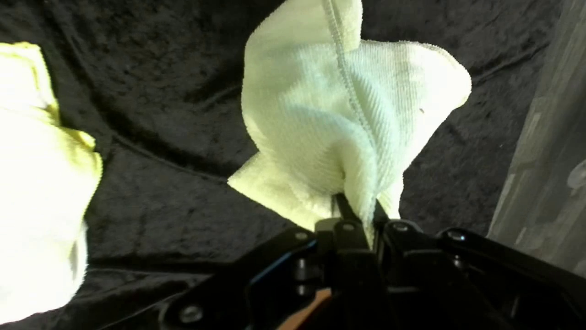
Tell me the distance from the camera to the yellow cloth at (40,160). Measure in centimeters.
28.0 cm
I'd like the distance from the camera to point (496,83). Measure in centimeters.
38.3 cm
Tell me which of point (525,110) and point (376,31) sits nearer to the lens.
Point (376,31)
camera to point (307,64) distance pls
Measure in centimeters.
16.5 cm
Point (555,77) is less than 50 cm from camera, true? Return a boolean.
False
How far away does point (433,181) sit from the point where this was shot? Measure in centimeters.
45.0 cm
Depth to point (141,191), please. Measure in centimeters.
35.7 cm
